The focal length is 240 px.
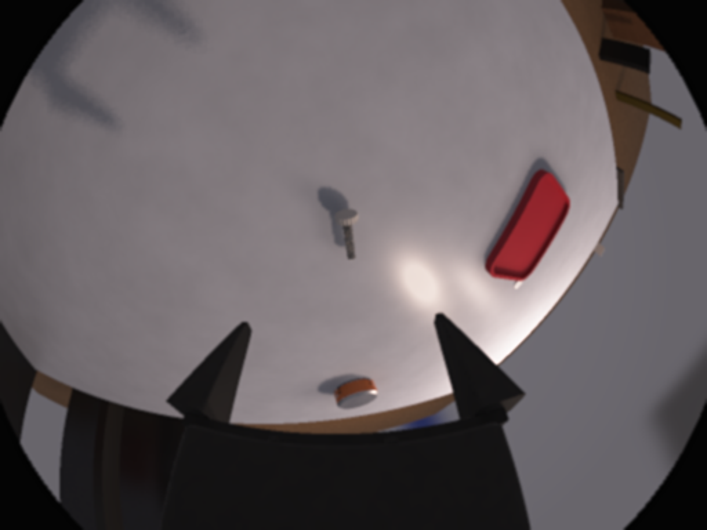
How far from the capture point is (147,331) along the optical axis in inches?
8.01

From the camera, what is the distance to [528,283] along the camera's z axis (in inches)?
16.48

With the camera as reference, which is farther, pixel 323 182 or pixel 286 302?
pixel 286 302

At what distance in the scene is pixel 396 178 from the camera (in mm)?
192

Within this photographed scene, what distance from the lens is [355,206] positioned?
198 millimetres

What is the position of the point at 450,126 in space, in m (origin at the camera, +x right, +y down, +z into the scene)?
(0.087, -0.124, 0.172)

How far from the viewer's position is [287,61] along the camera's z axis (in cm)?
11.2

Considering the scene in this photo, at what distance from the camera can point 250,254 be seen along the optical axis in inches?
7.65

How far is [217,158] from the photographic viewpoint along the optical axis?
138 mm

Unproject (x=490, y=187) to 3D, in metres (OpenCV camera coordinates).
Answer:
(0.157, -0.089, 0.227)

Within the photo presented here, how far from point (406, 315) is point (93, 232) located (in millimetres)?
390

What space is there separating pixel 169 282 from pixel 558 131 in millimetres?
509

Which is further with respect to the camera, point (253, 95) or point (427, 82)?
point (427, 82)

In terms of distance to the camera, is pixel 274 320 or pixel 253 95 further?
pixel 274 320

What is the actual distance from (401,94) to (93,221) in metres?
0.289

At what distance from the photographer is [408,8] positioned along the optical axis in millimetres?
98

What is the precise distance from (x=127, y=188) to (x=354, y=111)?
0.190 metres
